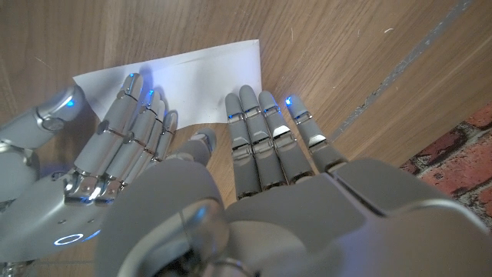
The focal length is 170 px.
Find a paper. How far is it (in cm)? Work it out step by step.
Pixel: (194, 77)
Edges: (166, 58), (180, 127)
Apparent size = √((180 - 166)² + (127 - 58)²) = 70 px
Actual size ≈ 8.8 cm
Distance from the camera = focal length × actual size / apparent size = 170 × 8.8 / 70 = 21.4 cm
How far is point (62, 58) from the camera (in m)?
0.179
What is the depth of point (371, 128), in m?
0.330
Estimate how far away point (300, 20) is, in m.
0.195
